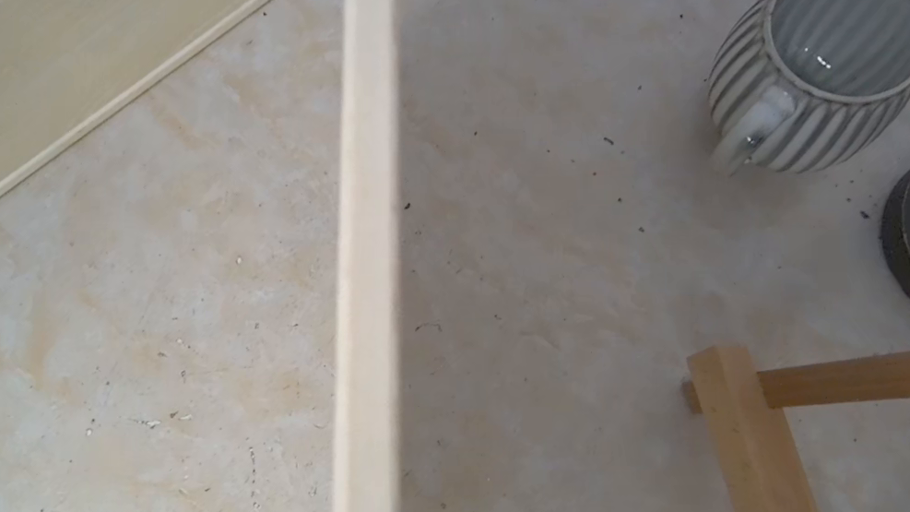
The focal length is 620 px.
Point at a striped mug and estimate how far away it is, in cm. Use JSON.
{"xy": [802, 120], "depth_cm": 33.3}
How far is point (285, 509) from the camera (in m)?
0.374
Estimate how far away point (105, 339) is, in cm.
40.7
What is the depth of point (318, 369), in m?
0.391
